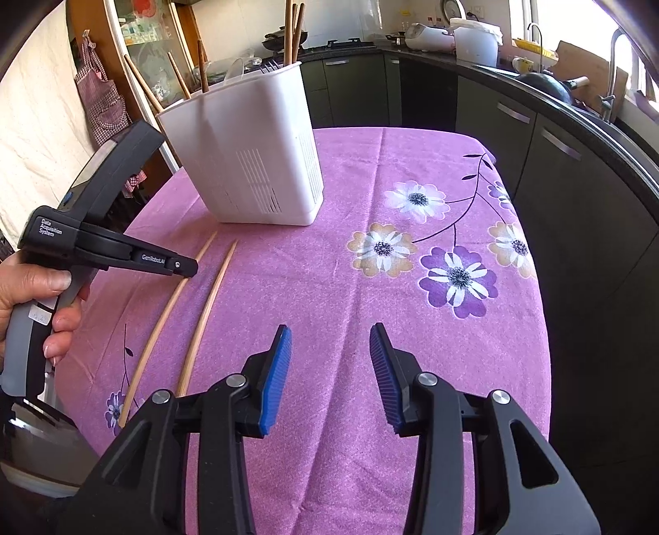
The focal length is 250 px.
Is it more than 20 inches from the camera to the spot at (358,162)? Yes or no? no
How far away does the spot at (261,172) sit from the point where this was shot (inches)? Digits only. 8.3
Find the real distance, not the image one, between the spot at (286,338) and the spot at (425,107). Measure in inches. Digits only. 50.9
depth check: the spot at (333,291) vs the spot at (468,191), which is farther spot at (468,191)
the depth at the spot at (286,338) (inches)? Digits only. 4.3
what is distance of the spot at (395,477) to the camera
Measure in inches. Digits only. 4.6
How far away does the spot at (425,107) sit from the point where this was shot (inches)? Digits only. 38.4
